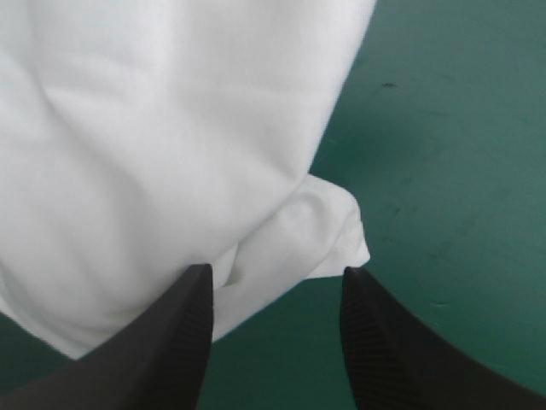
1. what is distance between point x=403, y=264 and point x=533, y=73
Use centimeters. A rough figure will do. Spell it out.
eight centimetres
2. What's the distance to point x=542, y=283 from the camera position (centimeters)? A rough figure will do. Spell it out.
seventeen centimetres
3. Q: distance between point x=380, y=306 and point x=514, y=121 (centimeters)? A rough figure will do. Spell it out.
ten centimetres
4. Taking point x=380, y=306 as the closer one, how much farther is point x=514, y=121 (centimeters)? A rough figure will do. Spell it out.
five centimetres
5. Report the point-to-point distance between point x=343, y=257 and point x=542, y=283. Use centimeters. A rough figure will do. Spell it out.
eight centimetres
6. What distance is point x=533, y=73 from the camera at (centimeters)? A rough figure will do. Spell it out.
fourteen centimetres
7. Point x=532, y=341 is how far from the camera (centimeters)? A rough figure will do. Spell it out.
eighteen centimetres
